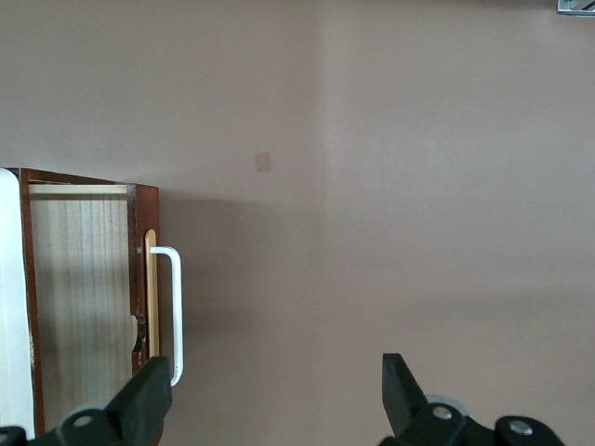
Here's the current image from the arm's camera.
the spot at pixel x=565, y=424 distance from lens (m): 0.633
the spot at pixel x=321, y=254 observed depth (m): 0.586
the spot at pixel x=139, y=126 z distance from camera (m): 0.556
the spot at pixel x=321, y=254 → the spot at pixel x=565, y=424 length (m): 0.530
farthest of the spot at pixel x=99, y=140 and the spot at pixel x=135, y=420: spot at pixel x=99, y=140
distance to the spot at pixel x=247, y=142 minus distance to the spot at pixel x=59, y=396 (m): 0.132
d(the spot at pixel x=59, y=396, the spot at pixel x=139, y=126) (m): 0.384
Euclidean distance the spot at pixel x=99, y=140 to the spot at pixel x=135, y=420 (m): 0.545
